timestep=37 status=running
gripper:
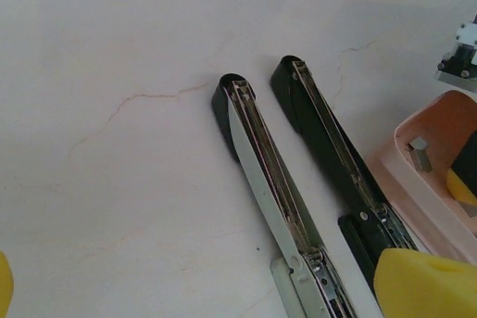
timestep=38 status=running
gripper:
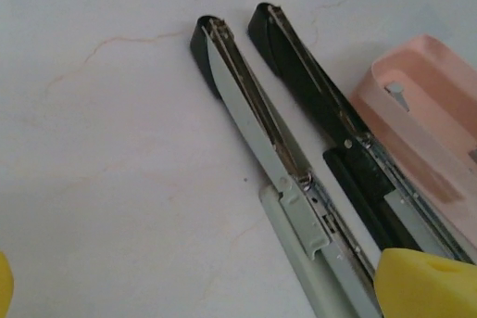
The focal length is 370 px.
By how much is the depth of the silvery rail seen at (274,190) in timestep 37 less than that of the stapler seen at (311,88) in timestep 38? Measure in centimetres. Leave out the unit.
3.8

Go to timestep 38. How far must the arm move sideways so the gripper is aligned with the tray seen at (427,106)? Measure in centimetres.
right 23.1

